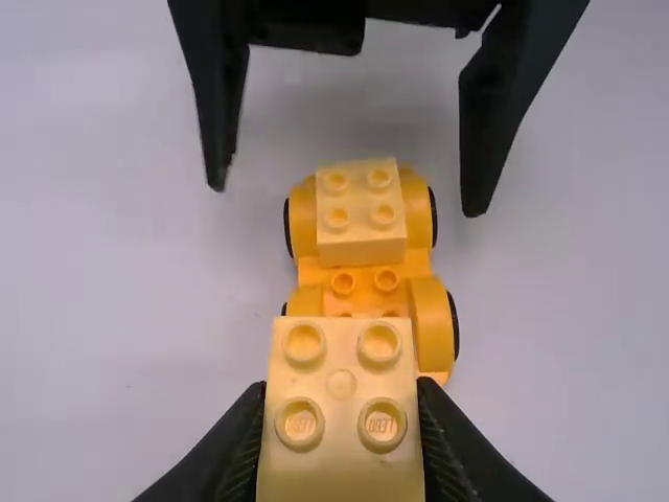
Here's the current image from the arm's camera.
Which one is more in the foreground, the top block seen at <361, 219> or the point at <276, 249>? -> Looks like the top block seen at <361, 219>.
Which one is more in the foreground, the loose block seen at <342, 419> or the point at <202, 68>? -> Looks like the loose block seen at <342, 419>.
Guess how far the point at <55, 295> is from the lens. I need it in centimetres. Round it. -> It's 19 cm away.
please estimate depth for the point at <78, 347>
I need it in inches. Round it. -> Its depth is about 7 in.
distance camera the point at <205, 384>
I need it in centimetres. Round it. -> 16 cm from the camera.
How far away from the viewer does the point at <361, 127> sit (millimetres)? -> The depth is 225 mm.
